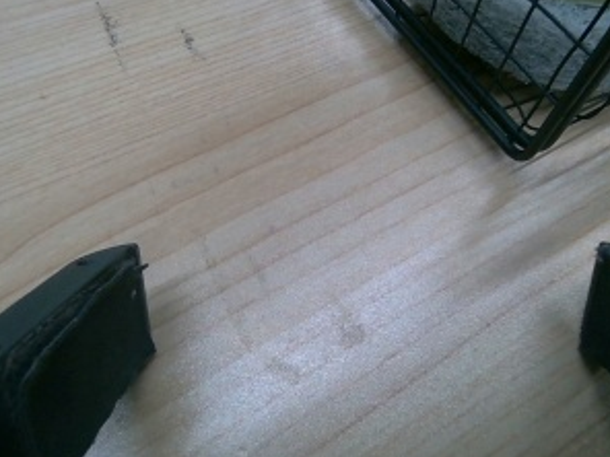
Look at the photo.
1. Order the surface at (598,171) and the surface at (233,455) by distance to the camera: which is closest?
The surface at (233,455)
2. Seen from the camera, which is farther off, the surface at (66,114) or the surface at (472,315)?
The surface at (66,114)
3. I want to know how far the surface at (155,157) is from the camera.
0.118 m
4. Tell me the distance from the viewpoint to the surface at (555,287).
0.098 m
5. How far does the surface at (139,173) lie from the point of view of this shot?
0.115 m
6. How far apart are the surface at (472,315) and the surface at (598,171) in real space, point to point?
0.054 m
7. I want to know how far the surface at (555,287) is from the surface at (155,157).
0.102 m
